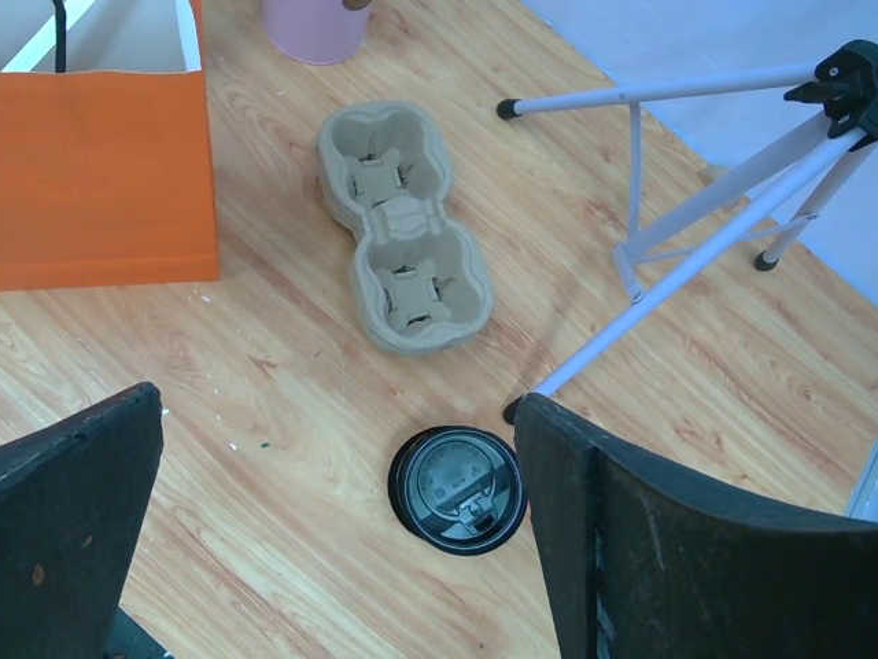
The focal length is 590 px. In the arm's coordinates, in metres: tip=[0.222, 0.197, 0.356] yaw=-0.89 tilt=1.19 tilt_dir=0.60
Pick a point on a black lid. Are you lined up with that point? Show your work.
Black lid: pixel (453, 481)
Where the gripper would land if lowered vertically: (266, 475)
Error right in the image ≈ 0.136 m
Error up in the image ≈ -0.006 m
Image right, in the arm's axes = (cos(yaw), sin(yaw)) = (cos(-0.89), sin(-0.89)) = (0.629, -0.777)
Image up, in the arm's axes = (-sin(yaw), cos(yaw)) = (0.777, 0.629)
Move = error right * image right + error up * image up = 0.136 * (0.629, -0.777) + (-0.006) * (0.777, 0.629) = (0.081, -0.109) m
Goal = tip + move = (0.222, 0.197) + (0.081, -0.109) = (0.303, 0.088) m
Length of the move = sqrt(0.081^2 + (-0.109)^2) = 0.136 m
Lined up (within 0.02 m)? 0.136 >= 0.02, so no
